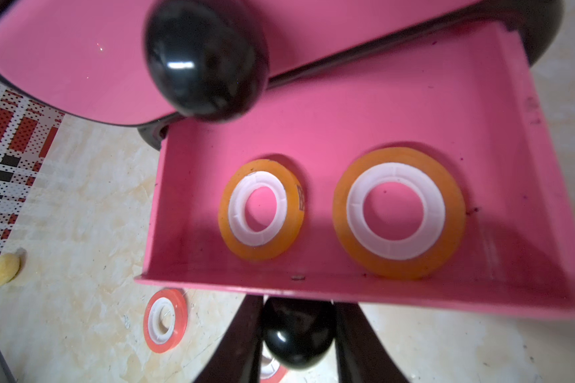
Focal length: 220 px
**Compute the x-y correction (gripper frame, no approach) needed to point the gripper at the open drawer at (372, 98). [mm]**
right: 39; up: 72

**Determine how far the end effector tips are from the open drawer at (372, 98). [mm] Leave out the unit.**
101

